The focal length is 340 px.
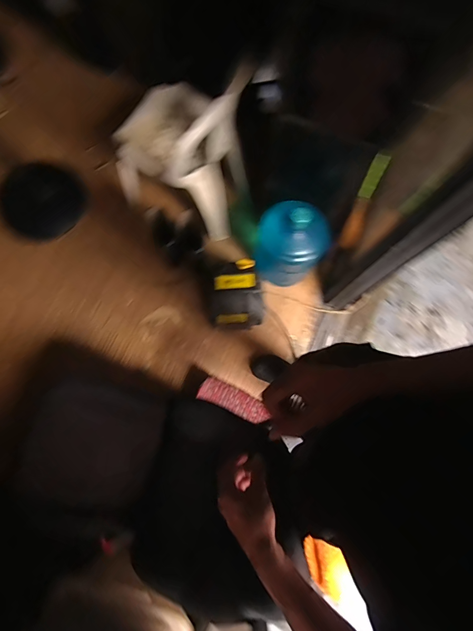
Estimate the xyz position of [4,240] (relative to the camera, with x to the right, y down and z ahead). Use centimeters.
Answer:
(-114.9, -36.9, 170.4)

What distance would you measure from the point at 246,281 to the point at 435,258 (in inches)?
37.60

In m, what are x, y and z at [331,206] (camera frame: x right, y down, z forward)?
(0.379, -0.436, 1.373)

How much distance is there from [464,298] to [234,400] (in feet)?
3.783

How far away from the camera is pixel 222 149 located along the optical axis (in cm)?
116.5

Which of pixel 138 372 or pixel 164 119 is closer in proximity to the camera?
pixel 164 119

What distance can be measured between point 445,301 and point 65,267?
5.878 ft

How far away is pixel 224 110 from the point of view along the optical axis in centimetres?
97.6

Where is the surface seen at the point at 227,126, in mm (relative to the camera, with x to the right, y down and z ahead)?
(-27, -598, 1086)

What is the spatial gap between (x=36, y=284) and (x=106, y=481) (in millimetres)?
1083

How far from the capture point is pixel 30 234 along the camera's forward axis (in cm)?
159.1

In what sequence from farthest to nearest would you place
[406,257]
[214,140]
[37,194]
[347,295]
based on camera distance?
[37,194], [347,295], [214,140], [406,257]

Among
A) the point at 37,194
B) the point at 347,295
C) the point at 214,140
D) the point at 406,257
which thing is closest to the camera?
the point at 406,257

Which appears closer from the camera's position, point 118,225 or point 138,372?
point 138,372

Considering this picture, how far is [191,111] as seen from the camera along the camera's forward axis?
1.224 meters

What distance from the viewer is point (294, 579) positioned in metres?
0.442

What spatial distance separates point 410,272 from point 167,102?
124.1cm

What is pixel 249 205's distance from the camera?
58.74 inches

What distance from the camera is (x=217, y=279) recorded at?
4.095 feet

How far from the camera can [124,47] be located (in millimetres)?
1584

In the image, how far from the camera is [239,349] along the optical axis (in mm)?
1472

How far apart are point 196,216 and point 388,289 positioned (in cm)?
92.7
